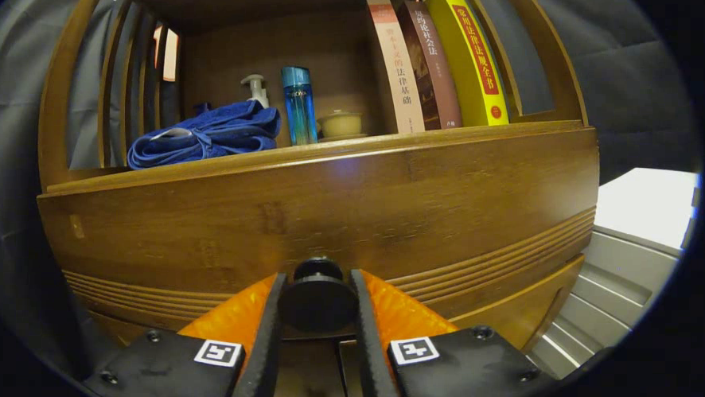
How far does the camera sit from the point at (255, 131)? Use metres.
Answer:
0.28 metres
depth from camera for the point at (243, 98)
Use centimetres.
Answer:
48 centimetres
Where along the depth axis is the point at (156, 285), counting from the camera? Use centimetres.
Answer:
14 centimetres
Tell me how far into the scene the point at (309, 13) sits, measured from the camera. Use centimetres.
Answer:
43 centimetres
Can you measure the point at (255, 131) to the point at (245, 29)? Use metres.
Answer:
0.38 metres
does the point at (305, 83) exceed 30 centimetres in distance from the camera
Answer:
yes
